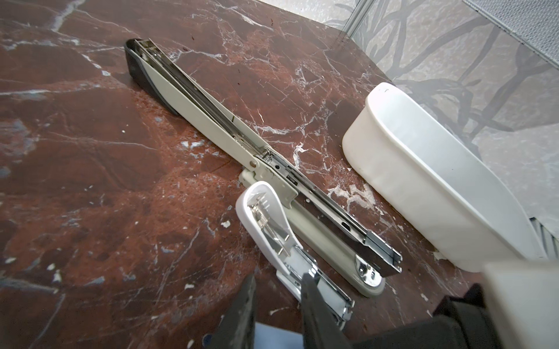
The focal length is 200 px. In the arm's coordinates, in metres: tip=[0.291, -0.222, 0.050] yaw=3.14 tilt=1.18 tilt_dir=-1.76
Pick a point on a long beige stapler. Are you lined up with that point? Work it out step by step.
Long beige stapler: pixel (211, 120)
Going straight down, the gripper lands at: (249, 301)
Offset right in the image ≈ -0.050 m
Offset up in the image ≈ 0.109 m
Image right, in the arm's axes = (cos(yaw), sin(yaw)) = (cos(3.14), sin(3.14)) = (-1.000, 0.002)
Image up, in the arm's axes = (-sin(yaw), cos(yaw)) = (-0.002, -1.000)
Move = offset right · image right + offset up · image up = -0.050 · (-1.000, 0.002) + 0.109 · (-0.002, -1.000) = (0.050, -0.109) m
New position = tip + move = (0.291, -0.222) + (0.050, -0.109) = (0.341, -0.331) m
Length of the move = √(0.050² + (-0.109)²) = 0.120 m
Lined up (within 0.02 m)? 0.120 ≥ 0.02, so no
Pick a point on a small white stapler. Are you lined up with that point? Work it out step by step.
Small white stapler: pixel (272, 229)
Going straight down, the gripper lands at: (249, 301)
Offset right in the image ≈ 0.006 m
Offset up in the image ≈ 0.037 m
Image right, in the arm's axes = (cos(yaw), sin(yaw)) = (cos(3.14), sin(3.14)) = (-1.000, 0.002)
Image up, in the arm's axes = (-sin(yaw), cos(yaw)) = (-0.002, -1.000)
Move = offset right · image right + offset up · image up = 0.006 · (-1.000, 0.002) + 0.037 · (-0.002, -1.000) = (-0.006, -0.037) m
New position = tip + move = (0.291, -0.222) + (-0.006, -0.037) = (0.285, -0.259) m
Length of the move = √((-0.006)² + (-0.037)²) = 0.037 m
Lined up (within 0.02 m)? 0.037 ≥ 0.02, so no
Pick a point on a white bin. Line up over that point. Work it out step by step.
White bin: pixel (423, 181)
Going straight down, the gripper lands at: (249, 301)
Offset right in the image ≈ 0.157 m
Offset up in the image ≈ 0.097 m
Image right, in the arm's axes = (cos(yaw), sin(yaw)) = (cos(3.14), sin(3.14)) = (-1.000, 0.002)
Image up, in the arm's axes = (-sin(yaw), cos(yaw)) = (-0.002, -1.000)
Move = offset right · image right + offset up · image up = 0.157 · (-1.000, 0.002) + 0.097 · (-0.002, -1.000) = (-0.157, -0.097) m
New position = tip + move = (0.291, -0.222) + (-0.157, -0.097) = (0.134, -0.319) m
Length of the move = √((-0.157)² + (-0.097)²) = 0.185 m
Lined up already (within 0.02 m)? 0.185 ≥ 0.02, so no
